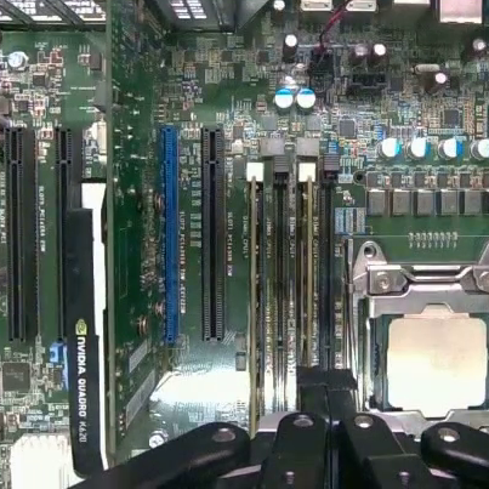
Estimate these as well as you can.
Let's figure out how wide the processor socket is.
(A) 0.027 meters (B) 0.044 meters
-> (B) 0.044 meters
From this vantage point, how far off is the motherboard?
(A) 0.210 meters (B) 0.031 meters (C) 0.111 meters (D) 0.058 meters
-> (A) 0.210 meters
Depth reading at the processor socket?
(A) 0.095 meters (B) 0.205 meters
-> (B) 0.205 meters
